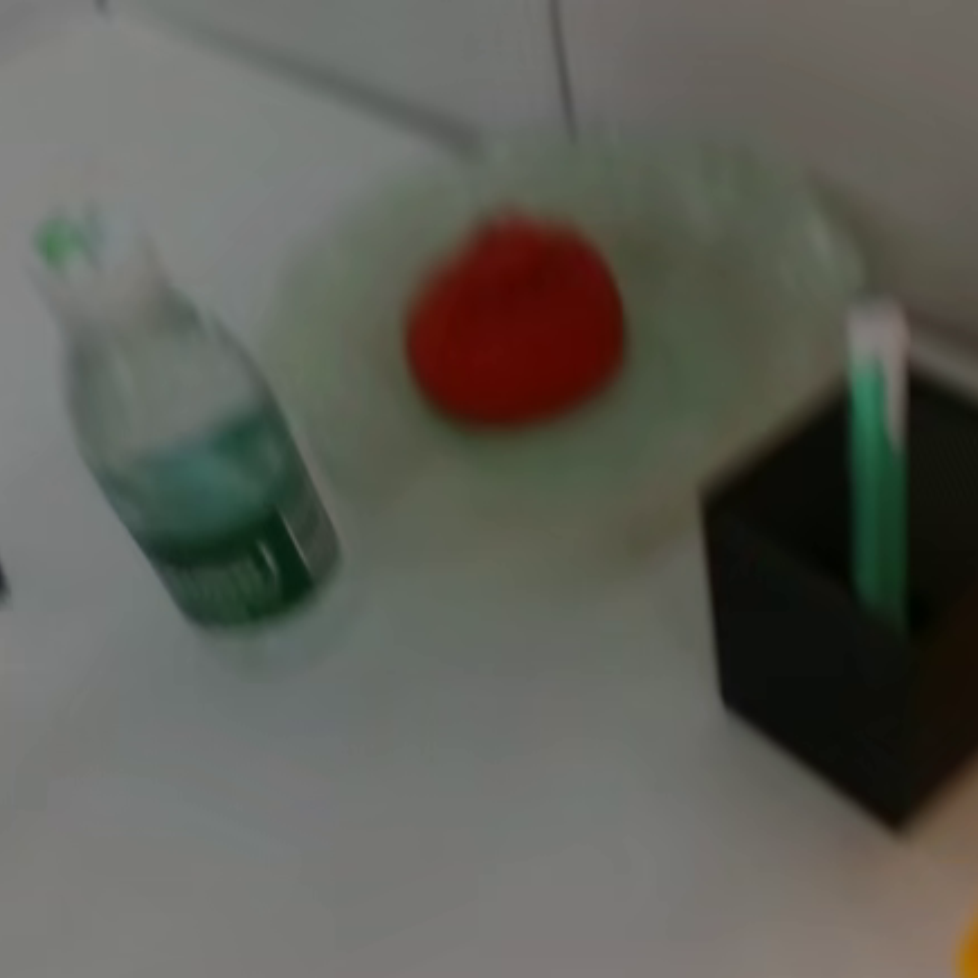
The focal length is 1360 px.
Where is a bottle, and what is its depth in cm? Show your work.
Location: (187, 444)
Edges: (91, 465), (257, 370)
Size in the image = sqrt((257 - 91)**2 + (465 - 370)**2) = 191 px
True size ~ 5.6 cm
Distance from the camera = focal length * true size / size in the image = 1360 * 5.6 / 191 = 39.9 cm
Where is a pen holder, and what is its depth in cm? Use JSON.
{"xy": [880, 707], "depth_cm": 34.9}
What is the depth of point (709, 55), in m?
0.518
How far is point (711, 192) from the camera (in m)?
0.543
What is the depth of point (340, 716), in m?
0.457
